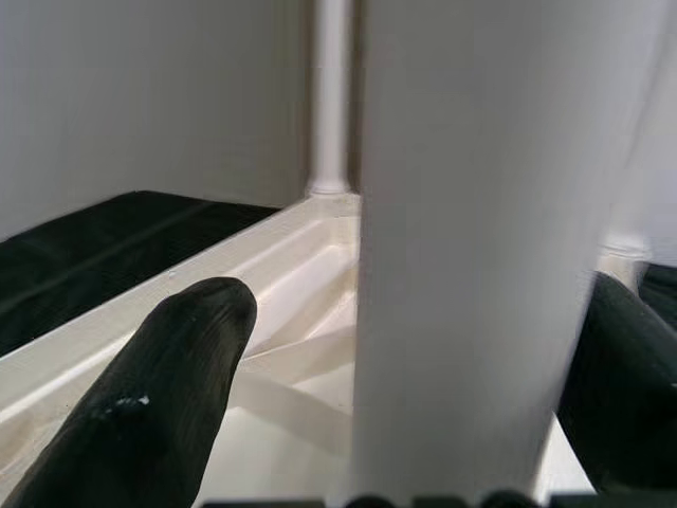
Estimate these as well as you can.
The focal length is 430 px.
Question: If I'm looking through this camera, how far away is the surface at (191,315)?
Answer: 7.4 centimetres

Question: At what distance from the camera does the surface at (526,396) appear?
Answer: 6.0 centimetres

Question: Depth reading at the surface at (540,384)?
Answer: 6.0 centimetres

Question: i need the depth for the surface at (577,433)
Answer: 7.2 centimetres

Question: farther from camera: the surface at (487,472) or the surface at (62,278)?
Answer: the surface at (62,278)

Question: How far back from the lens is the surface at (639,395)?
Answer: 6.2 centimetres

Question: How far are the surface at (540,384) and the surface at (487,472) from each other?
Answer: 1.6 centimetres

